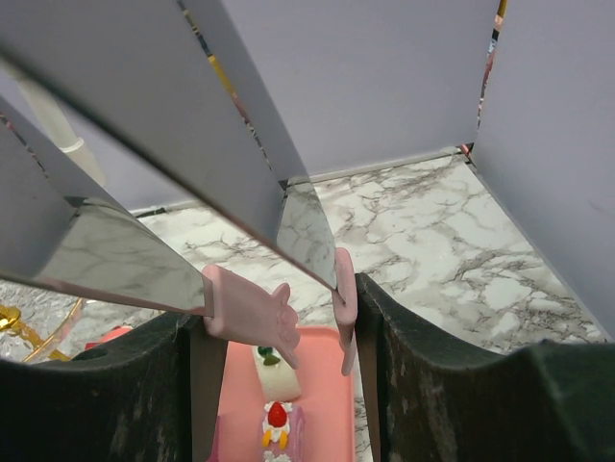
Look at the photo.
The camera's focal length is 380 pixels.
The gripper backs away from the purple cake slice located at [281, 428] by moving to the right.
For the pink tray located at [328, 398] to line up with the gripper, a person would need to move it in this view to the left.
